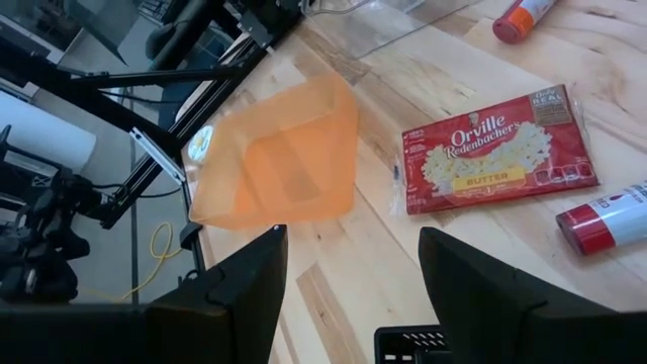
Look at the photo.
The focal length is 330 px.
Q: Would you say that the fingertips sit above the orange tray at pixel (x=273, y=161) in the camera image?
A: No.
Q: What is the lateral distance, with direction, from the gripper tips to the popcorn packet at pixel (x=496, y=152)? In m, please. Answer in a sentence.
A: The left/right gap between the gripper fingers and the popcorn packet at pixel (x=496, y=152) measures 0.155 m right.
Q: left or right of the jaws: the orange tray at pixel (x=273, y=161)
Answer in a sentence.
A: Relative to the gripper, the orange tray at pixel (x=273, y=161) is on the left.
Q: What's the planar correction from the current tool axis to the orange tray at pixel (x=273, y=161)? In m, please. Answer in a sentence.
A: The alignment correction needed for the orange tray at pixel (x=273, y=161) in gripper coordinates is 0.096 m left and 0.101 m down.
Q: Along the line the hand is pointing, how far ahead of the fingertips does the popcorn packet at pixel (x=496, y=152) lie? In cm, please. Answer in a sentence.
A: The forward offset of the popcorn packet at pixel (x=496, y=152) from the gripper's fingertips along the tool axis is 21.3 cm.
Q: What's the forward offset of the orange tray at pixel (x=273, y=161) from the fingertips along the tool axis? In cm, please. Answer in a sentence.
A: Counting only the direction the gripper points, the orange tray at pixel (x=273, y=161) is ahead of the jaw tips by 42.4 cm.
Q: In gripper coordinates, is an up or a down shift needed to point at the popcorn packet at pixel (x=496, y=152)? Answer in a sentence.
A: To aim directly at the popcorn packet at pixel (x=496, y=152), the end effector must shift, in its own frame, down.
